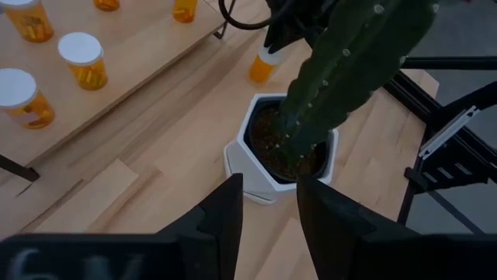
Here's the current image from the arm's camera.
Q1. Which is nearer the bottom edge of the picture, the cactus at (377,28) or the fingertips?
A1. the fingertips

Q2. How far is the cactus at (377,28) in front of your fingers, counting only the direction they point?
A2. 79mm

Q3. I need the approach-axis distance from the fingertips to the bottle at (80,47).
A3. 223mm

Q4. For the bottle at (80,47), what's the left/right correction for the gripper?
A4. left 215mm

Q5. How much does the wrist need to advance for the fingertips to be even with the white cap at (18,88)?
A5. 166mm

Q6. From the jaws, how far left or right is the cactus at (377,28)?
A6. right 71mm

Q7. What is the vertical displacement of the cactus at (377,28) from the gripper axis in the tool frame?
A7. up 69mm

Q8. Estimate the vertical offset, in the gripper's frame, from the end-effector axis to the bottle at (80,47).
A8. up 61mm

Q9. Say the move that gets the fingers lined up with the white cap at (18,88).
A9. left 253mm / up 20mm

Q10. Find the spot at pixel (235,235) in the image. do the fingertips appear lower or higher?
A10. higher

